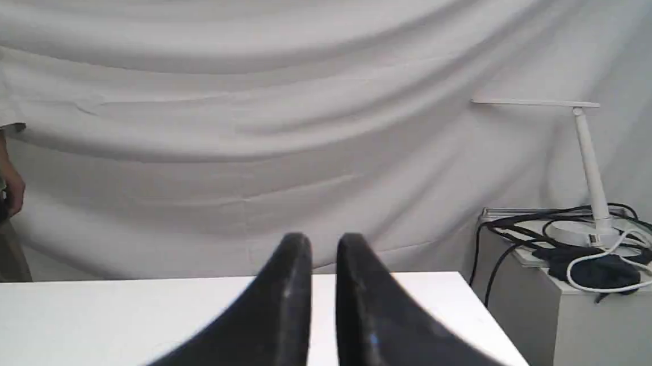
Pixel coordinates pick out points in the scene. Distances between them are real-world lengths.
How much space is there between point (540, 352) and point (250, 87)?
31.88 inches

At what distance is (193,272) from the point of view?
1.129 metres

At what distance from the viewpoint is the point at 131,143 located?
1012mm

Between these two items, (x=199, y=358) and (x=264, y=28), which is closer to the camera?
(x=199, y=358)

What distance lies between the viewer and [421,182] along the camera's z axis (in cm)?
119.1

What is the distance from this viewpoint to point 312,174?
111.2 centimetres

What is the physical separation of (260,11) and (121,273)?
0.609 meters

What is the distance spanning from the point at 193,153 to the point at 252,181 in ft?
0.439

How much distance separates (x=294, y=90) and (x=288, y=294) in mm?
976

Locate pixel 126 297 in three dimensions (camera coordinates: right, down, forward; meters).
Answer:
(-0.233, 0.133, 0.619)

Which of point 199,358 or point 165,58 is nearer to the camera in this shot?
point 199,358

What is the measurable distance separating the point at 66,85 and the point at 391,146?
0.669 m

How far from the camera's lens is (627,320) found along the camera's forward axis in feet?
3.495

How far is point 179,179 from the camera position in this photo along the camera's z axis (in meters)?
1.057

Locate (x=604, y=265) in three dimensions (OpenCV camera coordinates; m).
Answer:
(0.561, 0.164, 1.071)

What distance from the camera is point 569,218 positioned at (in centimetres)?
125.8

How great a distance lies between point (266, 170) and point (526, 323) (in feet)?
2.132

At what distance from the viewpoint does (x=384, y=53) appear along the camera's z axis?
1.041 m

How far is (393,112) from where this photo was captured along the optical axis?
1.101m

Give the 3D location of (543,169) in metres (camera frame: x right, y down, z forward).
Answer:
(0.522, -0.032, 1.255)
